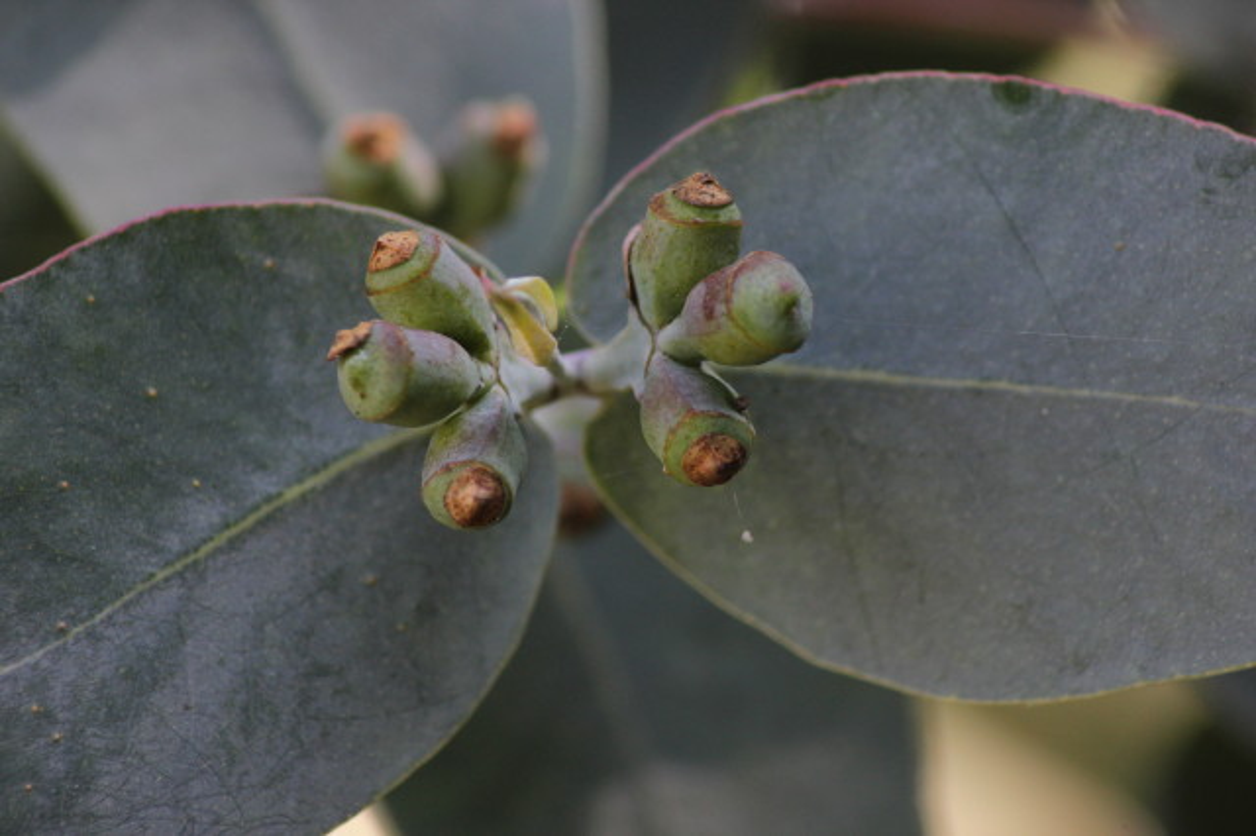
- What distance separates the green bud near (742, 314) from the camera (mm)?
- about 132 millimetres
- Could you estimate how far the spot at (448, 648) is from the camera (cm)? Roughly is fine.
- about 15 centimetres
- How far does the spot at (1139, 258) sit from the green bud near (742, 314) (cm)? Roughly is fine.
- about 3 centimetres
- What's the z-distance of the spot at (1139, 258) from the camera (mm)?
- about 145 millimetres
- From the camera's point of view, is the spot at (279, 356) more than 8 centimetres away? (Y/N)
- Y
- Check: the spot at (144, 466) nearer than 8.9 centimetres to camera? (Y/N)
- N
